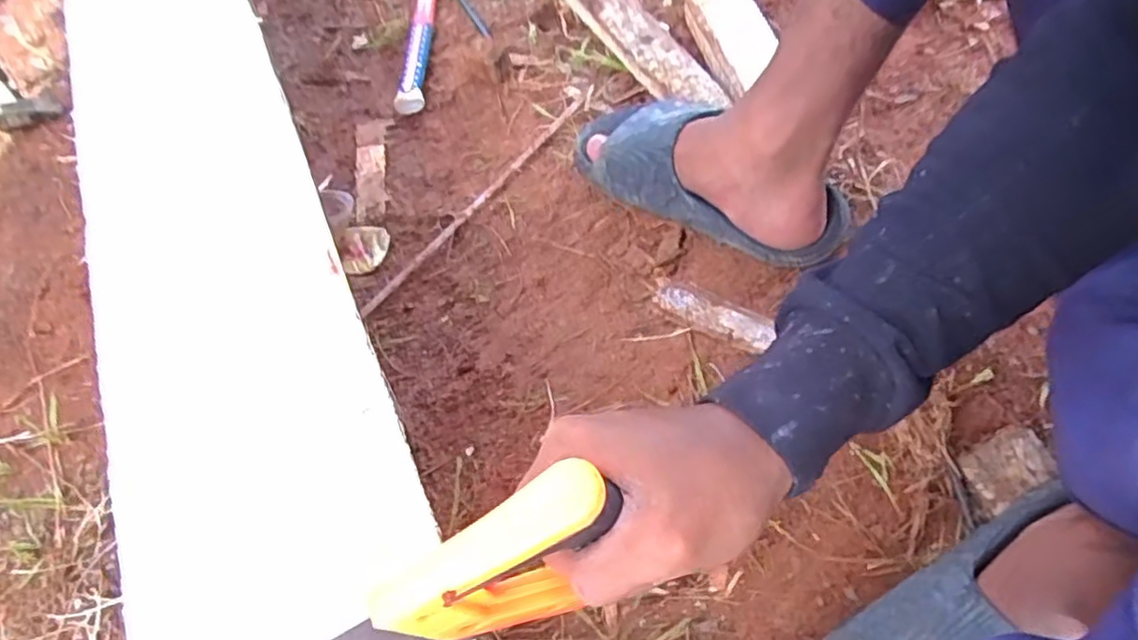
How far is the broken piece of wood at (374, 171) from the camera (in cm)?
77.5
